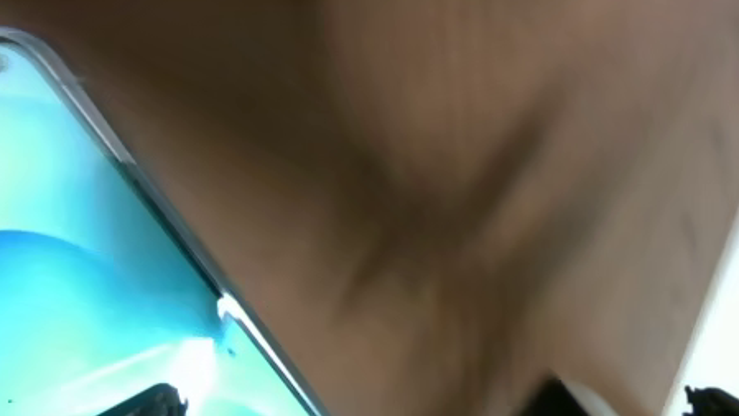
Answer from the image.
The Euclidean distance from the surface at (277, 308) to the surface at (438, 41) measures 146 millimetres.
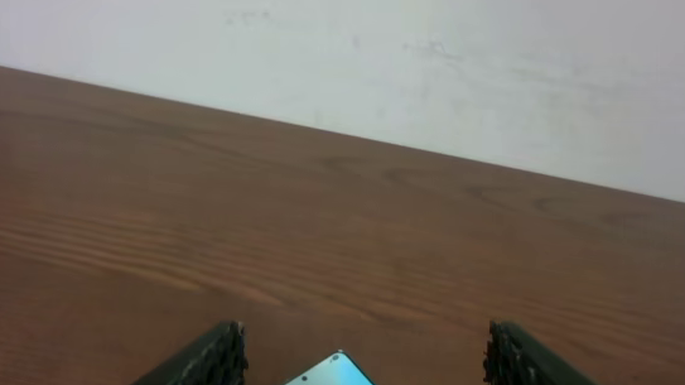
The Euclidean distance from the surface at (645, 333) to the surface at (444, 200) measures 242 millimetres.
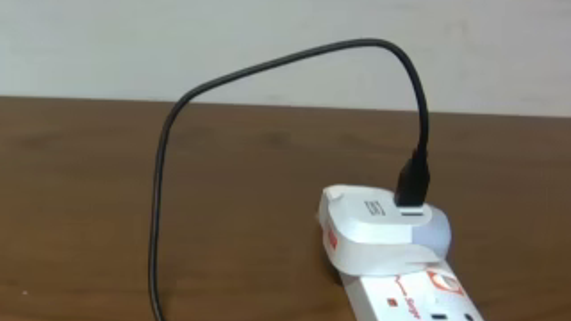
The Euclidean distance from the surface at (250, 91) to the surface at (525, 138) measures 273 millimetres.
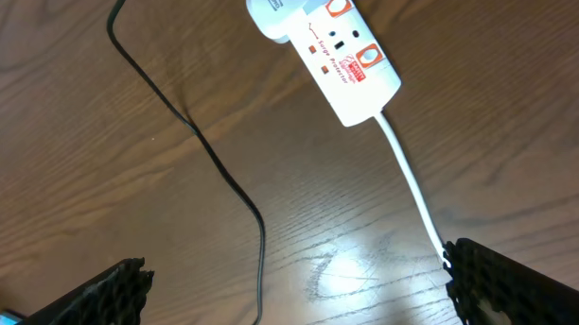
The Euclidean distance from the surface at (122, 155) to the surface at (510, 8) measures 439 millimetres.
